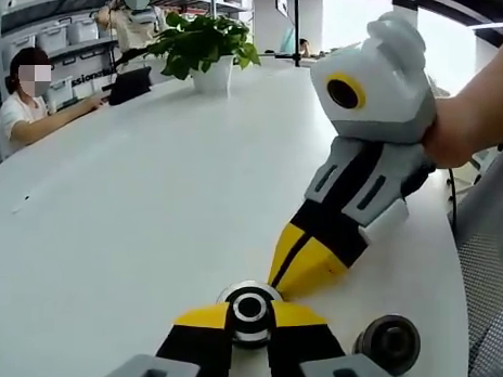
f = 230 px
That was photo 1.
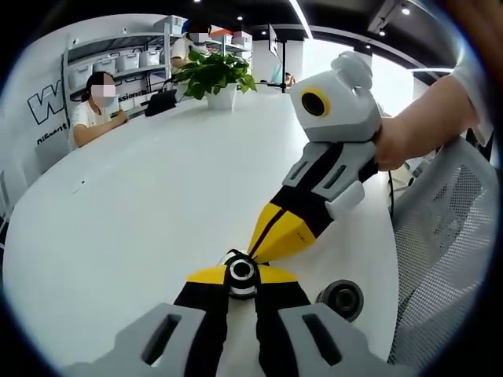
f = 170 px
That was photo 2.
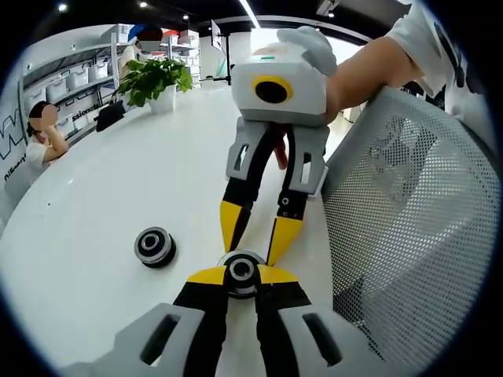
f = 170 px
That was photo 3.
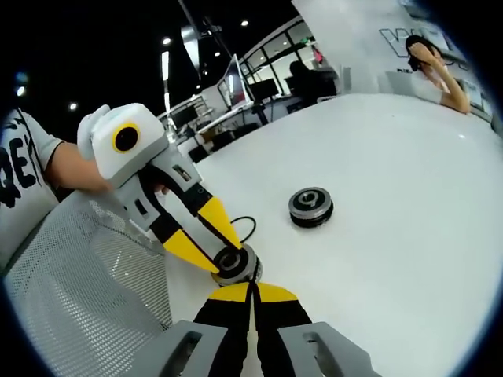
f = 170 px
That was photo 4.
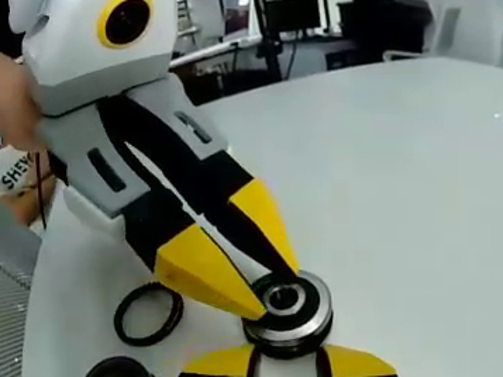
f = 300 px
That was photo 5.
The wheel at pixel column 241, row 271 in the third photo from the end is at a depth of 122 mm.
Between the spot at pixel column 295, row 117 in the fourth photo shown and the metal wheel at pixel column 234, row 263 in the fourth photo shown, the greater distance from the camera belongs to the spot at pixel column 295, row 117 in the fourth photo shown.
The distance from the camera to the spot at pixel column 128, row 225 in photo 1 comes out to 206 mm.
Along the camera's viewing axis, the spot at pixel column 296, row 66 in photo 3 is 80 mm out.
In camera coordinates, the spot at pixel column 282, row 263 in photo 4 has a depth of 129 mm.
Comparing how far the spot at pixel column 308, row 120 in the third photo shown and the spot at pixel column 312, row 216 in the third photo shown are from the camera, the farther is the spot at pixel column 312, row 216 in the third photo shown.
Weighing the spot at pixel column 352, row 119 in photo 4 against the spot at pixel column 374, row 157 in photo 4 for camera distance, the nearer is the spot at pixel column 374, row 157 in photo 4.
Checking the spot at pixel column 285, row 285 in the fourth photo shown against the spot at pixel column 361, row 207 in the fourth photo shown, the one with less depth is the spot at pixel column 285, row 285 in the fourth photo shown.
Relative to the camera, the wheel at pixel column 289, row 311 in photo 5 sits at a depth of 118 mm.
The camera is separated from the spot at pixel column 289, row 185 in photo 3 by 130 mm.
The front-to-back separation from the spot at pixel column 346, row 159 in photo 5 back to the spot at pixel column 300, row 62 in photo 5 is 1619 mm.
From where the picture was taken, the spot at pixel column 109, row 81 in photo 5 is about 124 mm away.
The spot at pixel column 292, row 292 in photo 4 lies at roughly 105 mm from the camera.
